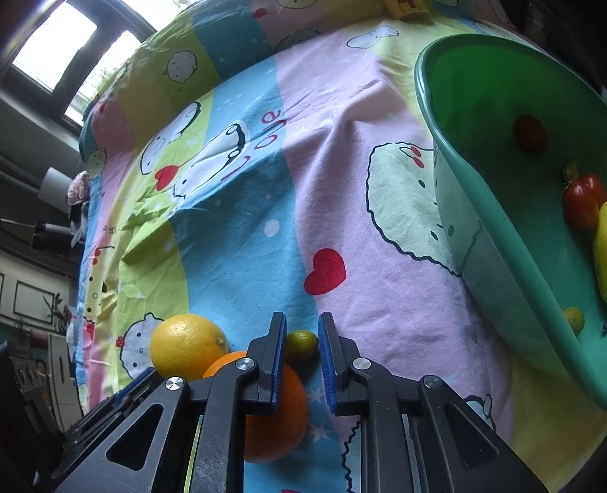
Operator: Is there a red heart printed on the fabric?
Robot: Yes, the fabric has red hearts printed on it.
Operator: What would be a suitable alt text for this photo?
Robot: A dark gripper reaches toward fruit on a colorful cartoon-print cloth beside a green tub.
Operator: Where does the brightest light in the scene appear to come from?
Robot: It comes from the window in the upper left corner.
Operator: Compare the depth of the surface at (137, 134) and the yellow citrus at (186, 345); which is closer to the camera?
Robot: yellow citrus at (186, 345)
